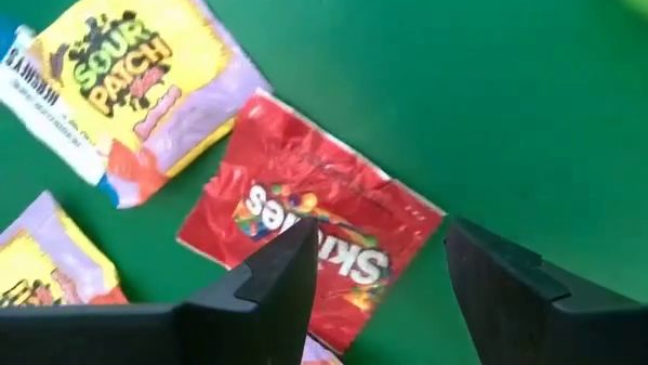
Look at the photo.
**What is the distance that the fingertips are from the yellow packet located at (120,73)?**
roughly 12.1 cm

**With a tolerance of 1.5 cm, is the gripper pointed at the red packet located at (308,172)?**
nope

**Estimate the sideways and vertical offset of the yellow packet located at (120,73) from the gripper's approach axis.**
10.3 cm to the left / 4.4 cm up

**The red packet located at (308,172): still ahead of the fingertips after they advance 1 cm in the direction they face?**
yep

